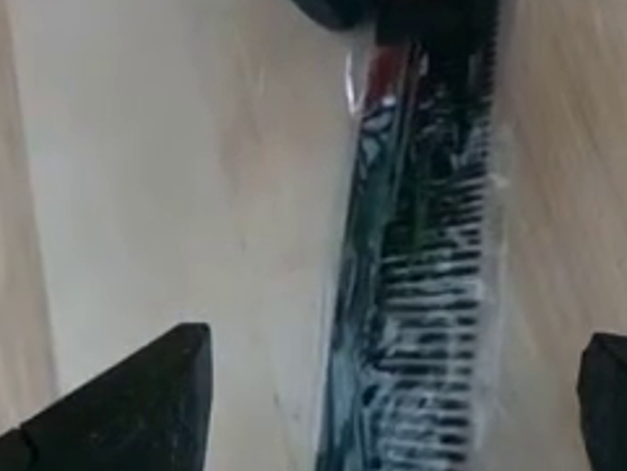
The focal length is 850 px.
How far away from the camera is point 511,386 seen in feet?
0.426

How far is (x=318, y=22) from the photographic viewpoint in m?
0.151

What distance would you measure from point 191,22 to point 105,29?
0.021 metres

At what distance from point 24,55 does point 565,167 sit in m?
0.121

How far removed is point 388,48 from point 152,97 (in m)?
0.051

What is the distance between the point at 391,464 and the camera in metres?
0.132

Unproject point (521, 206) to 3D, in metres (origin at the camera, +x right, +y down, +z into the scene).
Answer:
(0.033, -0.005, 0.136)

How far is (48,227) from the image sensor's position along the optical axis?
173 mm

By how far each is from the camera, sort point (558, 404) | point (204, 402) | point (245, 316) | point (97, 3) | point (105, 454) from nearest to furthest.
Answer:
point (105, 454) < point (204, 402) < point (558, 404) < point (245, 316) < point (97, 3)

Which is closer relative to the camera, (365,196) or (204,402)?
(204,402)

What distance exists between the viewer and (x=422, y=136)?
0.141 m

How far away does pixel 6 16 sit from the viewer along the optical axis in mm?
192

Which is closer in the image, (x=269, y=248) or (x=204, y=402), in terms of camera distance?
(x=204, y=402)

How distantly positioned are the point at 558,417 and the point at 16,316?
10.6cm

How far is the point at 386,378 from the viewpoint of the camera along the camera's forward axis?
0.135 metres

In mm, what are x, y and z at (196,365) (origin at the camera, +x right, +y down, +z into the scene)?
(-13, 15, 95)

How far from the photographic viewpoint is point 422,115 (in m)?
0.142
